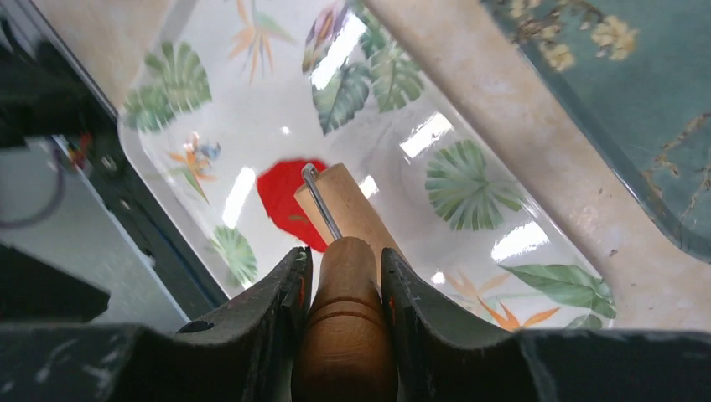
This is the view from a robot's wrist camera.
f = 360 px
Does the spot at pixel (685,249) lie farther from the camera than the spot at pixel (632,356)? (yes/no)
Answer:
Yes.
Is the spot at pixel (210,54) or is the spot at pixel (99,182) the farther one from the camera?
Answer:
Between the spot at pixel (210,54) and the spot at pixel (99,182), the object deeper in the scene is the spot at pixel (99,182).
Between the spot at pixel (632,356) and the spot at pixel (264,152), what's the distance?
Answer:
The distance from the spot at pixel (632,356) to the spot at pixel (264,152) is 34.2 cm.
